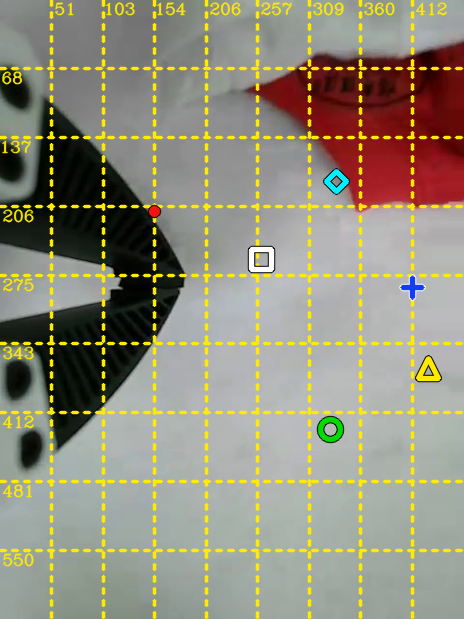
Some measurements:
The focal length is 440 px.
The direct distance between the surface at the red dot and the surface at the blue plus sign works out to seventy-nine millimetres.
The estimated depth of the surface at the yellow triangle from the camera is one hundred fifteen millimetres.
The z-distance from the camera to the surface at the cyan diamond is one hundred twenty-three millimetres.
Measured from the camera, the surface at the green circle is one hundred twenty millimetres away.
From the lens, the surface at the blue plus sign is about one hundred seventeen millimetres away.
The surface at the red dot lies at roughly one hundred thirty-six millimetres from the camera.
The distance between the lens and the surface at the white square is one hundred twenty-seven millimetres.
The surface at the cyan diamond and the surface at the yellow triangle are fifty-six millimetres apart.
